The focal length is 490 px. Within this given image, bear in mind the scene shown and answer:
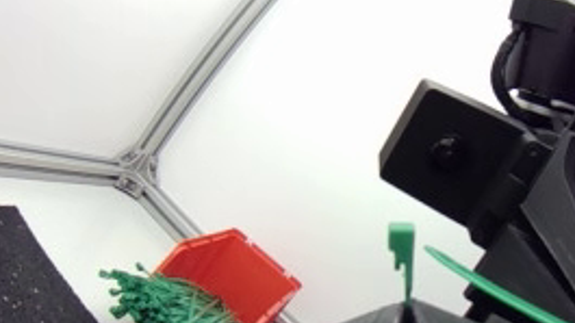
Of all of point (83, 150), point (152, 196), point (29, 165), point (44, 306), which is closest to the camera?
point (44, 306)

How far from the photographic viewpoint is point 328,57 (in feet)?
2.89

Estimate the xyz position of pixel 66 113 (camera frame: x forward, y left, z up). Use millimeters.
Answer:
(760, 372, 79)

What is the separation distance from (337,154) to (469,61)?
284 millimetres

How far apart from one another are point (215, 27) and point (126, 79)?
20.5 cm

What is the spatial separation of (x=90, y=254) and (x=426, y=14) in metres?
0.68

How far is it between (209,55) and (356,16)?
28.9 centimetres

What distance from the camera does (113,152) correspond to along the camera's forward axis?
93.3cm

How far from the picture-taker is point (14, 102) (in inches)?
25.64

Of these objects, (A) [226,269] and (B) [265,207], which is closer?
(A) [226,269]

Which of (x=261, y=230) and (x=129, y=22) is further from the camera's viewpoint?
(x=261, y=230)

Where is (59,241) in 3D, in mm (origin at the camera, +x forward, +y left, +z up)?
(630, 323, -105)

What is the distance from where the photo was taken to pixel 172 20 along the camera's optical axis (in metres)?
0.82

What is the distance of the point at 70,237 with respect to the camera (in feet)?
2.17

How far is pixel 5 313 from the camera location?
428 millimetres

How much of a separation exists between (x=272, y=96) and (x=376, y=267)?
0.36m

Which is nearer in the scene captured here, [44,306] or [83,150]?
[44,306]

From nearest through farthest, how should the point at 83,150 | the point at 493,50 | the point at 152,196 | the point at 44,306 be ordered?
1. the point at 44,306
2. the point at 493,50
3. the point at 83,150
4. the point at 152,196

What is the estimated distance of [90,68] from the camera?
0.74 m

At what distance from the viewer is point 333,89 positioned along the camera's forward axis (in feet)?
2.86

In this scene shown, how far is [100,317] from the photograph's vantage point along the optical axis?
55.0 cm

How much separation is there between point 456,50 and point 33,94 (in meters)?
0.70

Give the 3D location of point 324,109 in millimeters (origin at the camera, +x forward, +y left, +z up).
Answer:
(874, -64, 93)
